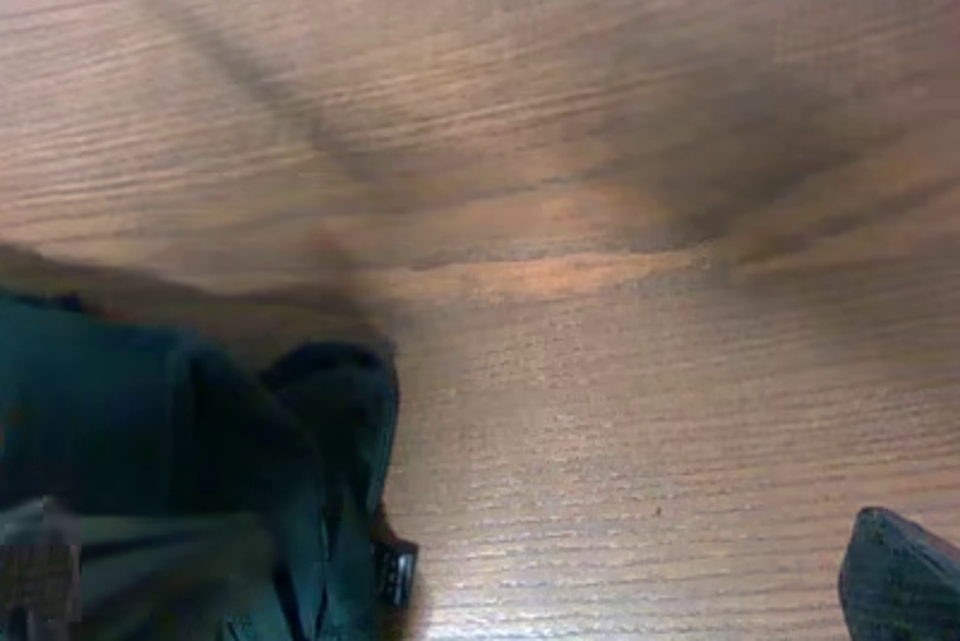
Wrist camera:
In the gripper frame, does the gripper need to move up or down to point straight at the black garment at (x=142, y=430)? down
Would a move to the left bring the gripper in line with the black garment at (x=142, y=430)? yes
